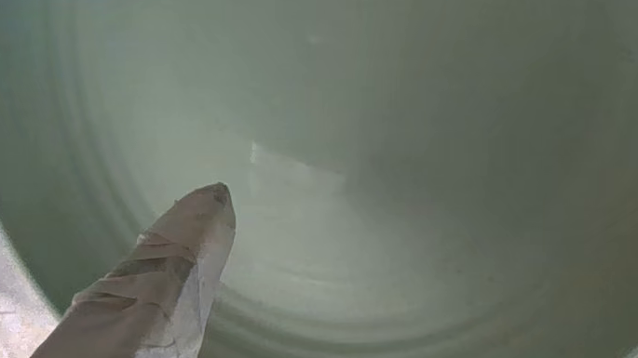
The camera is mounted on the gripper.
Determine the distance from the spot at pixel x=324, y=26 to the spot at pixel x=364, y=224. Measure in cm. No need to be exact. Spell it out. four centimetres
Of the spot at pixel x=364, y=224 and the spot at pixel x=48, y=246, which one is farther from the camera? the spot at pixel x=48, y=246
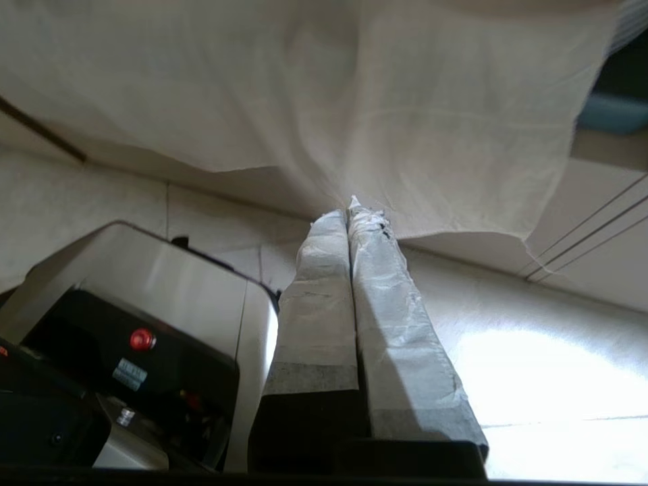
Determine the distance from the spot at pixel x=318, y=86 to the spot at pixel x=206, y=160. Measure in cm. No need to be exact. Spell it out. twenty centimetres
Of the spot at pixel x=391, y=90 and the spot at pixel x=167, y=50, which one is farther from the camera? the spot at pixel x=167, y=50
